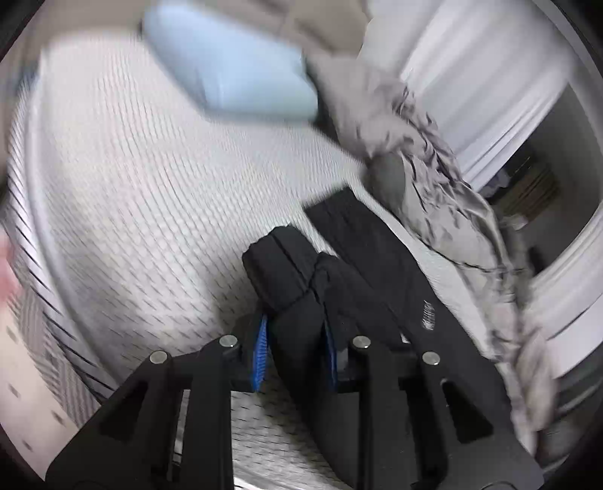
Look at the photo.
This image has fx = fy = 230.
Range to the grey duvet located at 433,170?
about 62.0 centimetres
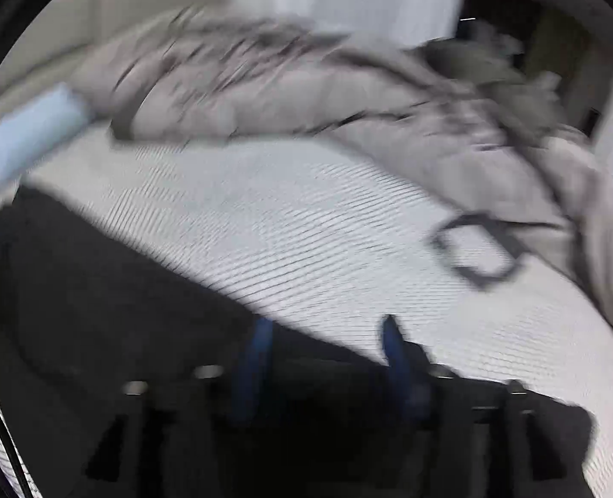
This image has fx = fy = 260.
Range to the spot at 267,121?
about 47.6 centimetres
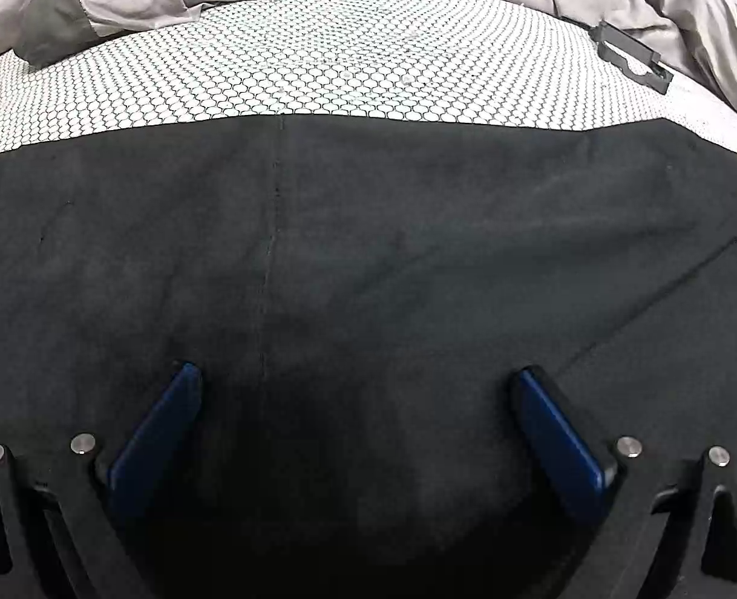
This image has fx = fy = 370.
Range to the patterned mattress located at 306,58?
about 23.4 centimetres
